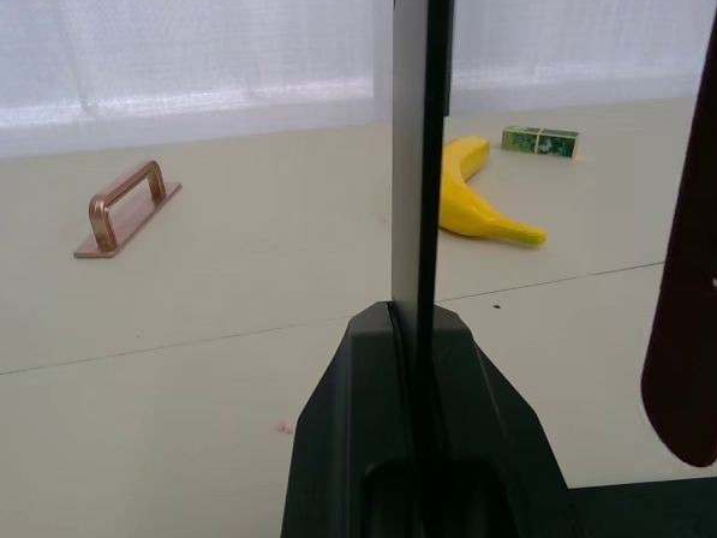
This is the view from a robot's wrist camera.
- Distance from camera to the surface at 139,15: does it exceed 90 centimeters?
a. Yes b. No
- b
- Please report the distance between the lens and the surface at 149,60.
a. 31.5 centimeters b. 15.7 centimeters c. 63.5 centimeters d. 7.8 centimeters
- c
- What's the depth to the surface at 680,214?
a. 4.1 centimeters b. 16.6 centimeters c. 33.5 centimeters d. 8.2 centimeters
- d
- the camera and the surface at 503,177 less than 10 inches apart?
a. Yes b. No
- b
